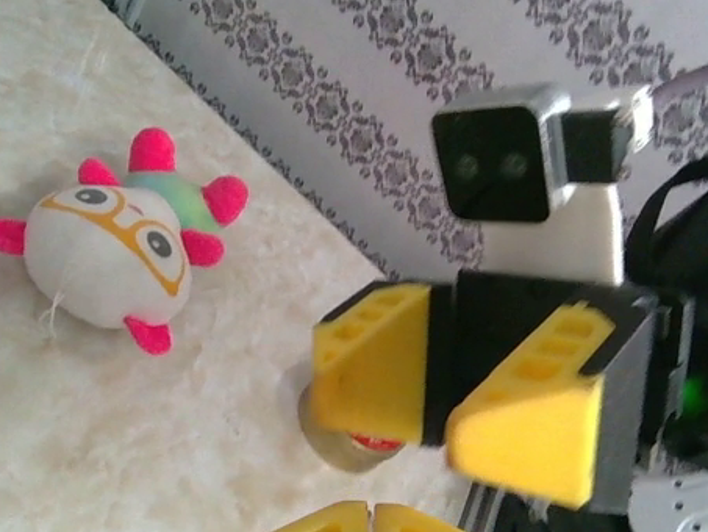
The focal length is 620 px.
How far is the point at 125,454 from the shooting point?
42.0 centimetres

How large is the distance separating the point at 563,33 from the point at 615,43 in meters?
0.052

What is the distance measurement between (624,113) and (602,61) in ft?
1.663

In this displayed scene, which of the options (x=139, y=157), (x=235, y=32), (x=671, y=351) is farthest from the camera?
(x=235, y=32)

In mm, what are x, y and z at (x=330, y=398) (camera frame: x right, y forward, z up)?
(-7, 177, -38)

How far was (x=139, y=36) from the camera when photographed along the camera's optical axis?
0.845 m

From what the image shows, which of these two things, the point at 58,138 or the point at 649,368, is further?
the point at 58,138

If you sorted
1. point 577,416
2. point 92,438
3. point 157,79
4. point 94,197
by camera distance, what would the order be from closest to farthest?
point 577,416
point 92,438
point 94,197
point 157,79

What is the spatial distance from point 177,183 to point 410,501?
0.349 metres

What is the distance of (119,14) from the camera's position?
82.2 centimetres

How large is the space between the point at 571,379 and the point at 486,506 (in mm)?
499

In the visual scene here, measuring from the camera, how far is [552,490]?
0.474 ft

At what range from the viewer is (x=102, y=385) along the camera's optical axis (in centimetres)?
44.3

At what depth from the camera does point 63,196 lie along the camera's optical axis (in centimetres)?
44.6

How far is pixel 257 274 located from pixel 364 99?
0.275 metres

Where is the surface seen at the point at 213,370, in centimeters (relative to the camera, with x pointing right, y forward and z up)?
(-11.7, 51.2, -8.7)

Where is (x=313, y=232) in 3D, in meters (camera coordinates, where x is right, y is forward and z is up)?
(-0.047, 0.723, 0.038)

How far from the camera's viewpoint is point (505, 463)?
14.3cm

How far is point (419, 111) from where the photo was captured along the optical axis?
0.739 m

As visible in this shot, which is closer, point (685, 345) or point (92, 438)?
point (685, 345)

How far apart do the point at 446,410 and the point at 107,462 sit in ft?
0.925

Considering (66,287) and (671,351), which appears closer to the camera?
(671,351)

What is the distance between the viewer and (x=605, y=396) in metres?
0.147
